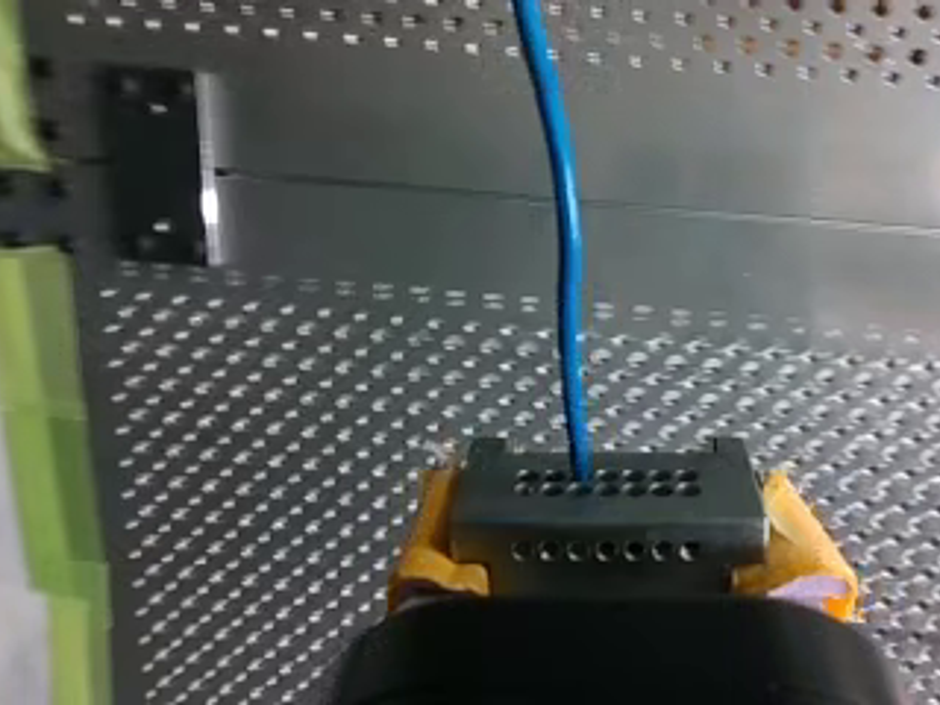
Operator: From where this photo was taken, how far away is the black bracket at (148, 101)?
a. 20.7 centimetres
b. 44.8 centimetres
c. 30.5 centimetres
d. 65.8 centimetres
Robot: b. 44.8 centimetres
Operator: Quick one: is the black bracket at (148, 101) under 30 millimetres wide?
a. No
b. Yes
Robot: a. No
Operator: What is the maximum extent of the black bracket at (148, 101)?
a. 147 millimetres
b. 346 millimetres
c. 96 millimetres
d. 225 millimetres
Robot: c. 96 millimetres
